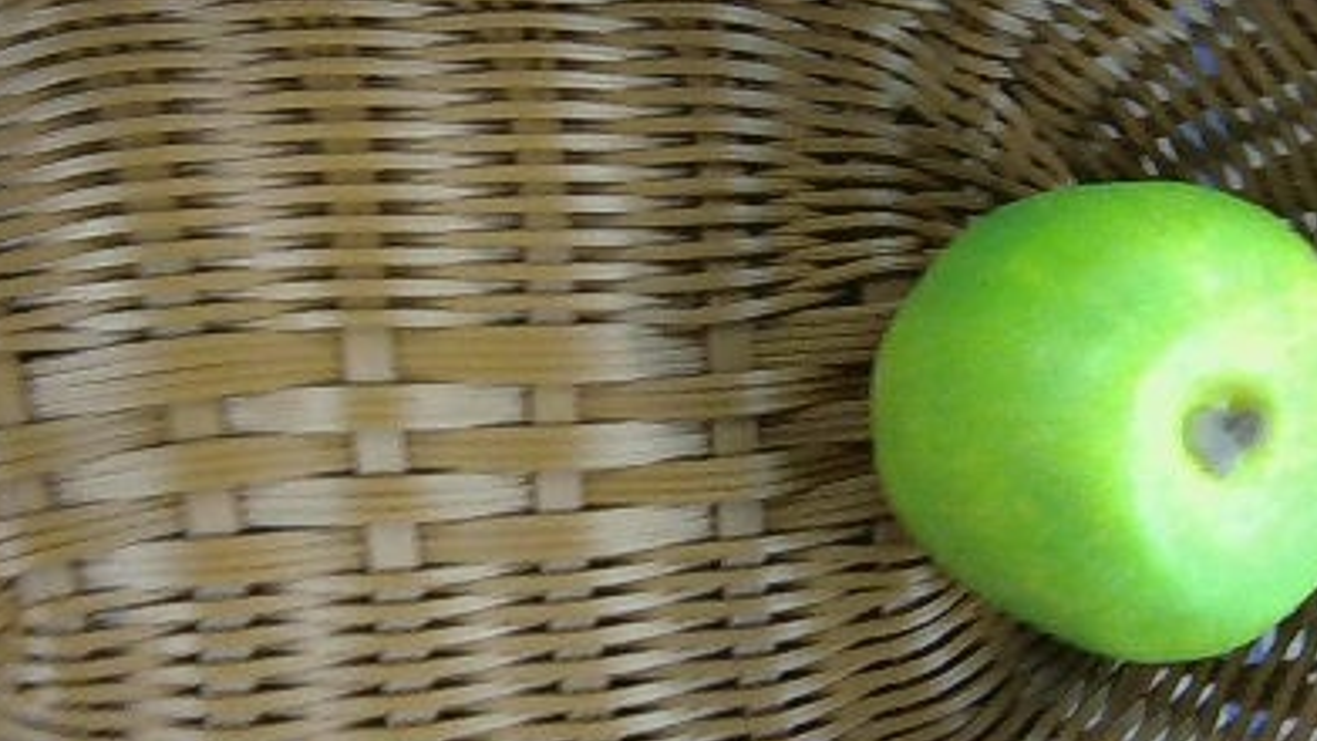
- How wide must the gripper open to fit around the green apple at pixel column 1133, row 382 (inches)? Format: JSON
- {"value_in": 3.2}
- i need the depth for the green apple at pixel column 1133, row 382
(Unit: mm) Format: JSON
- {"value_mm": 240}
